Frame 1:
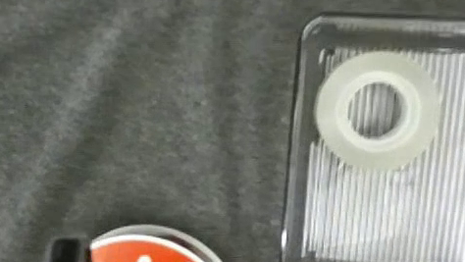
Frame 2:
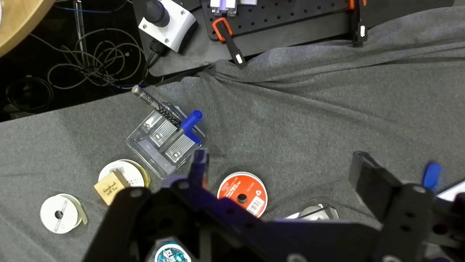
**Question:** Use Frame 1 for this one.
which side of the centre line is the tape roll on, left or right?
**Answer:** Right

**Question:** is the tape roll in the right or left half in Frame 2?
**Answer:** Left

